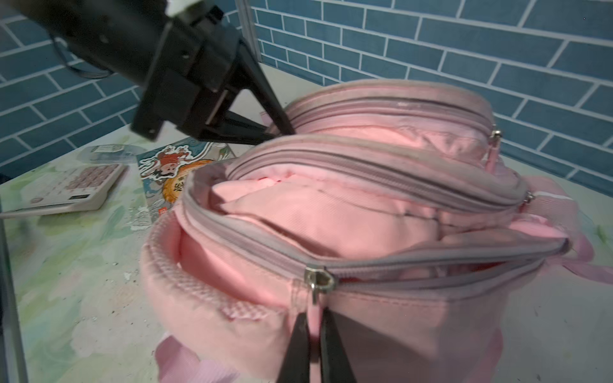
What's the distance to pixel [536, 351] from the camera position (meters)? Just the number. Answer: 0.236
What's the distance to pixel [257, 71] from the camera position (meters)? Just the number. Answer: 0.140
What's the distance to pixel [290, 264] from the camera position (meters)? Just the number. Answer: 0.092
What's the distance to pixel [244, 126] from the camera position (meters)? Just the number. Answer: 0.164
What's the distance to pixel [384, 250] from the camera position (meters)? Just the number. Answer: 0.099
